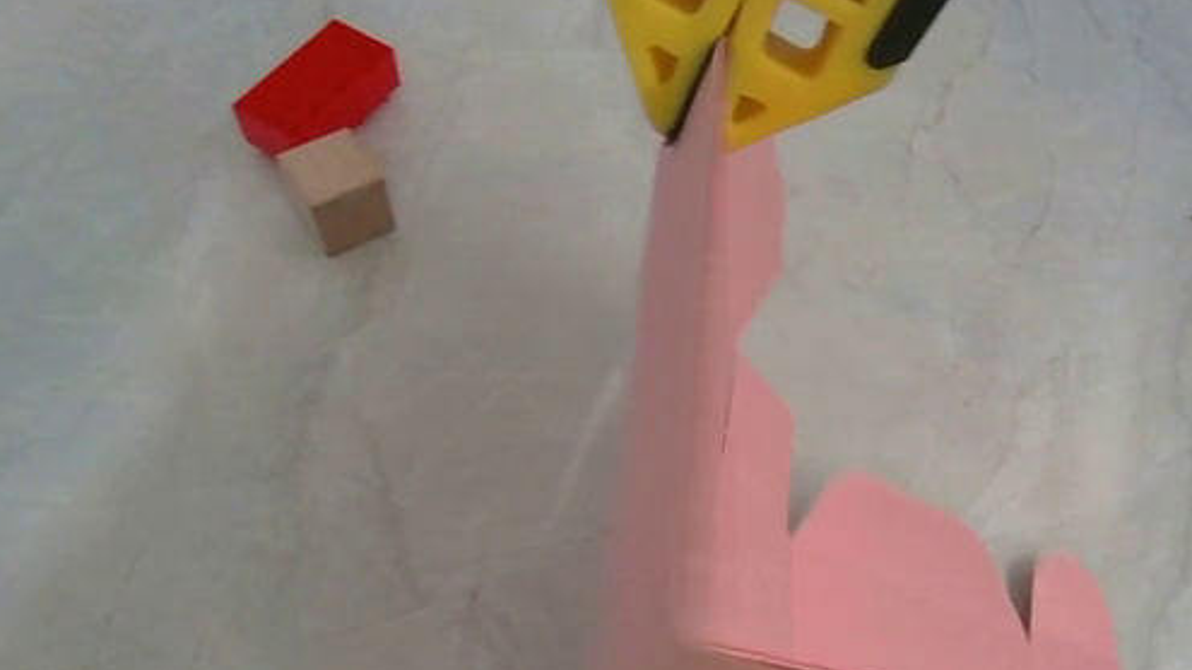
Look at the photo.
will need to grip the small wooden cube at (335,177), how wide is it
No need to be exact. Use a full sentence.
The width across the small wooden cube at (335,177) works out to 3 cm.
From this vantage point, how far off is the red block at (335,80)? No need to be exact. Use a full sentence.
The estimated depth of the red block at (335,80) from the camera is 38 cm.
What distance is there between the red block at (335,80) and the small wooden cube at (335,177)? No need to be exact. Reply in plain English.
Straight-line distance, the red block at (335,80) to the small wooden cube at (335,177): 6 cm.
